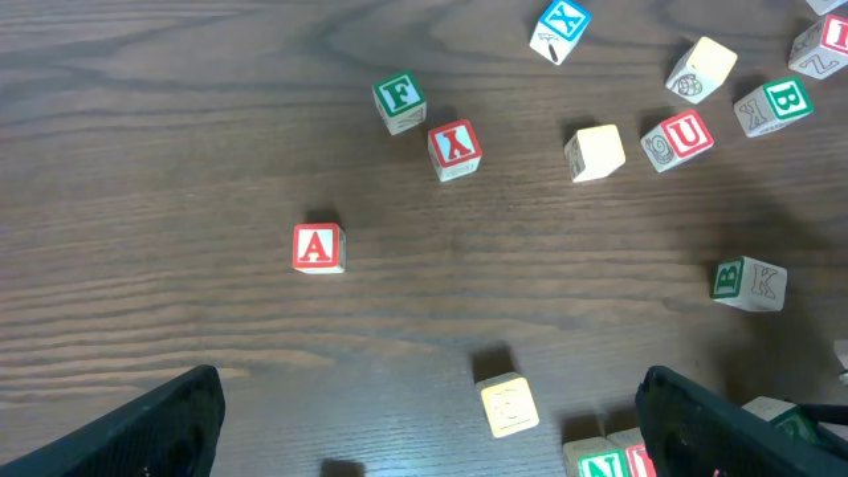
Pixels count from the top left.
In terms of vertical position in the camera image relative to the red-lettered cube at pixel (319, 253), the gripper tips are further down.
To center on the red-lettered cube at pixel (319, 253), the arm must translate left.
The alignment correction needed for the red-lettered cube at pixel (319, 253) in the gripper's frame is 70 millimeters to the left and 61 millimeters down.
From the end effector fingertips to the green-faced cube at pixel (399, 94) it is 252 millimeters.
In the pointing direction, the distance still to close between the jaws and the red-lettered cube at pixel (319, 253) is 180 millimeters.
